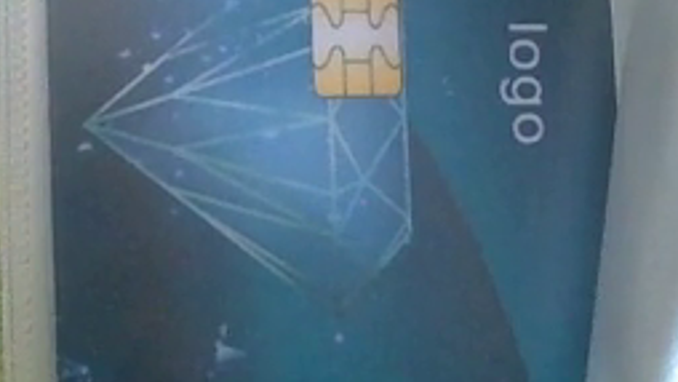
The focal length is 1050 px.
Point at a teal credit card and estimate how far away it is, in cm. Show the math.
Position in the image: (329, 132)
Edges: (57, 325), (588, 325)
Apparent size = 588 − 57 = 531 px
Real size ≈ 5.0 cm
Distance = focal length × real size ÷ apparent size = 1050 × 5.0 ÷ 531 = 9.9 cm
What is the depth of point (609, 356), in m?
0.104
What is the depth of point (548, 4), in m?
0.103
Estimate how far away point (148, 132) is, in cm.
8.9
